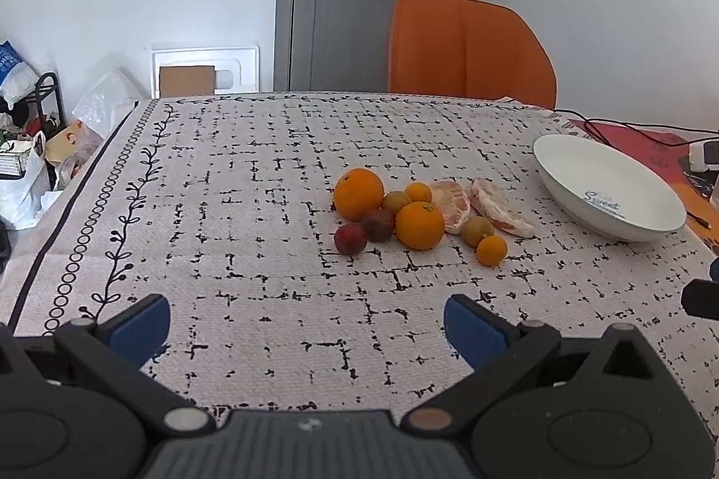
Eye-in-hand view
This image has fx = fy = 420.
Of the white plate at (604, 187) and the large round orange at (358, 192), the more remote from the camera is the white plate.
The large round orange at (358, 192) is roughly 43mm across.
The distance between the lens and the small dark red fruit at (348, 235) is 298mm.
